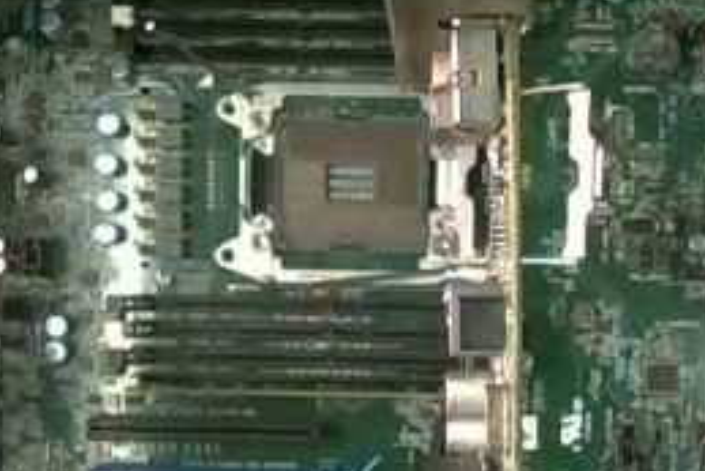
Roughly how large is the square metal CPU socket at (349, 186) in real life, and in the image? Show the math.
Actual size ≈ 5.6 cm
Edges: (279, 186), (425, 186)
Size in the image = 425 - 279 = 146 px
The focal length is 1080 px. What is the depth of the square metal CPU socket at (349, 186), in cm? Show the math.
Depth = focal length · actual size / size in the image = 1080 · 5.6 / 146 = 41.4 cm
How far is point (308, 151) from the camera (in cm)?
41.0
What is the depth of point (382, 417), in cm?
42.0
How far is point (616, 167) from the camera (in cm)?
41.3
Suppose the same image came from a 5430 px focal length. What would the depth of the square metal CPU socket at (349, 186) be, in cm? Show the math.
Depth = focal length · actual size / size in the image = 5430 · 5.6 / 146 = 208.3 cm
